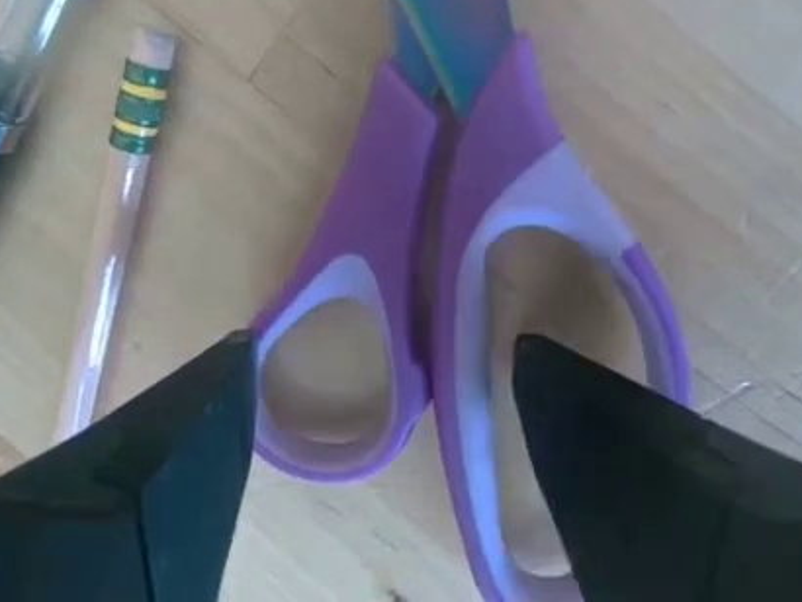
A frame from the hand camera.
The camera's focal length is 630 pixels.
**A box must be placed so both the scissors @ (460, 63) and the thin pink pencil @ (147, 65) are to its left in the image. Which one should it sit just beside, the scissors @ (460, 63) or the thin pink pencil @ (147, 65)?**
The scissors

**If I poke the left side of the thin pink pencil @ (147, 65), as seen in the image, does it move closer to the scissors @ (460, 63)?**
Yes

